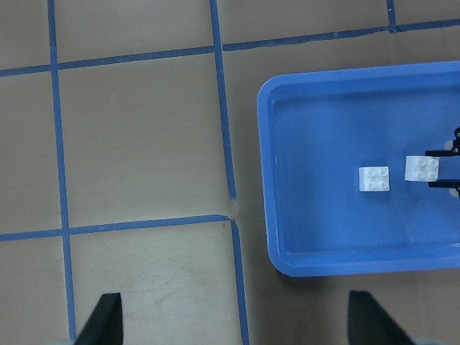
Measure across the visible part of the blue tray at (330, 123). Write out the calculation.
Actual size ≈ 26.3 cm
Opposite edges: (358, 69), (373, 272)
Size in the image = √((373 - 358)² + (272 - 69)²) = 204 px
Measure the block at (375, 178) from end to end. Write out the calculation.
Actual size ≈ 3.7 cm
Opposite edges: (359, 178), (388, 178)
Size in the image = 388 - 359 = 29 px
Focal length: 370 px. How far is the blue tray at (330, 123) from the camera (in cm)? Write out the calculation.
Depth = focal length × actual size / size in the image = 370 × 26.3 / 204 = 47.7 cm
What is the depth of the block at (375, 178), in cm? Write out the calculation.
Depth = focal length × actual size / size in the image = 370 × 3.7 / 29 = 47.2 cm
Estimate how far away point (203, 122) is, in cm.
52.5
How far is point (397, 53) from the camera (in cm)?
51.5
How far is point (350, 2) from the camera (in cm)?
52.3
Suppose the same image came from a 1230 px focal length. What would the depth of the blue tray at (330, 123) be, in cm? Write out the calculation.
Depth = focal length × actual size / size in the image = 1230 × 26.3 / 204 = 158.6 cm
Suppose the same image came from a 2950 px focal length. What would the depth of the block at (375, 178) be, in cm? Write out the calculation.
Depth = focal length × actual size / size in the image = 2950 × 3.7 / 29 = 376.4 cm
